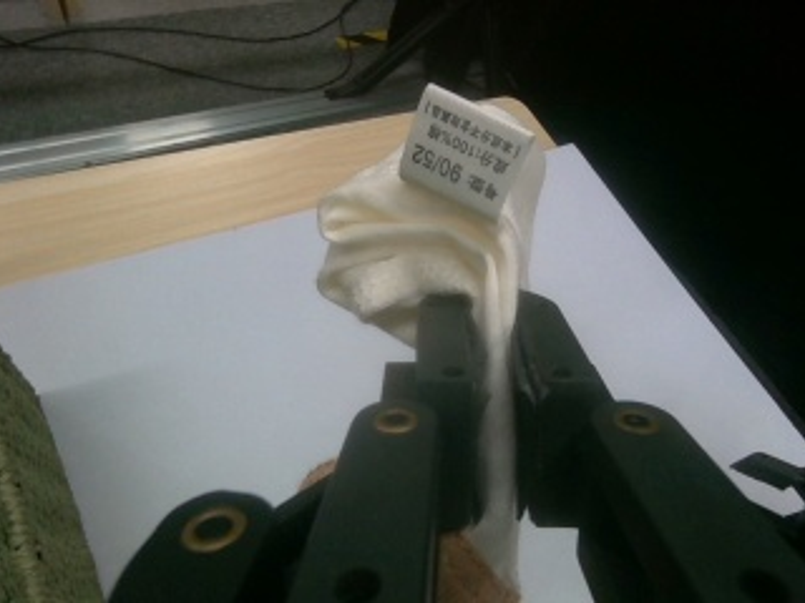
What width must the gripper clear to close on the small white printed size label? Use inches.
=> 1 inch
